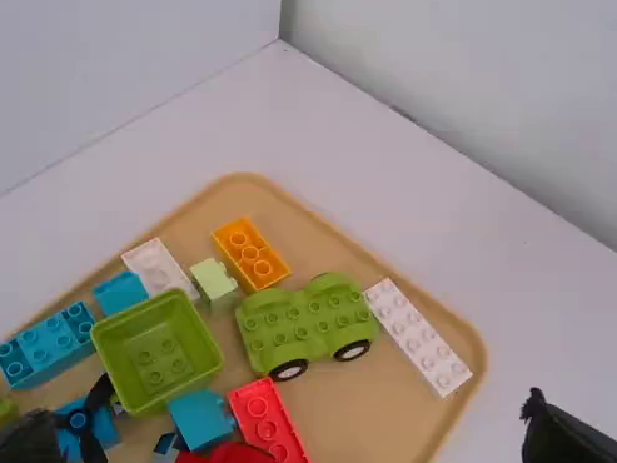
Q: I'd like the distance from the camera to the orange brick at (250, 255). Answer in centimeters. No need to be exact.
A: about 38 centimeters
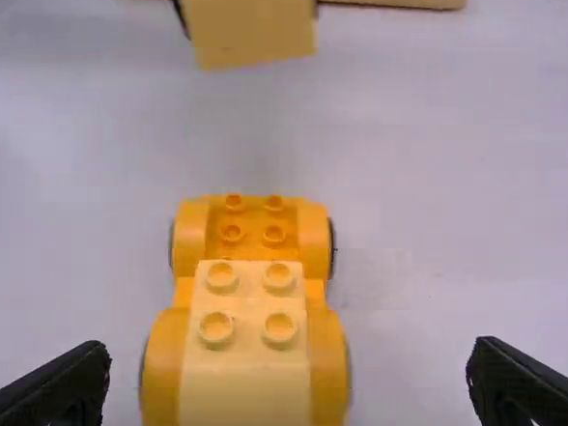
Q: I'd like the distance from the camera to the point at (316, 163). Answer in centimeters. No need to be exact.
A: about 21 centimeters
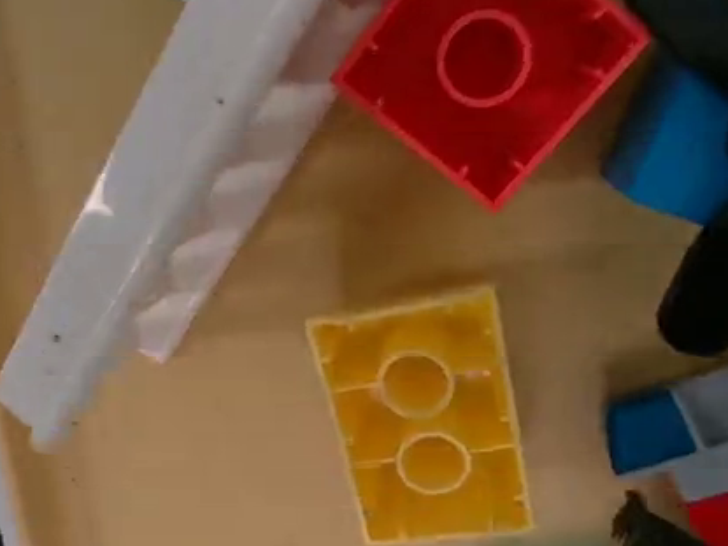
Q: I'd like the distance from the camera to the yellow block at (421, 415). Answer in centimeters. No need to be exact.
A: about 12 centimeters
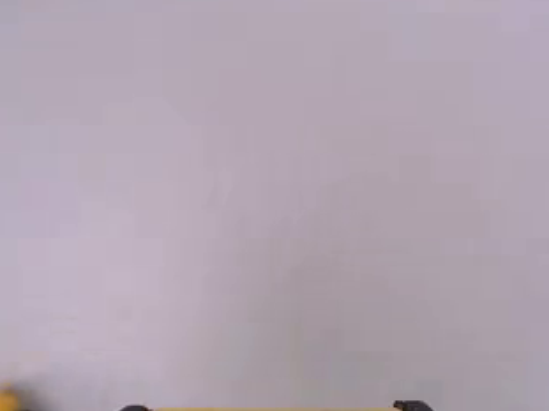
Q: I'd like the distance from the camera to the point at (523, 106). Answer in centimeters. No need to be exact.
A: about 25 centimeters
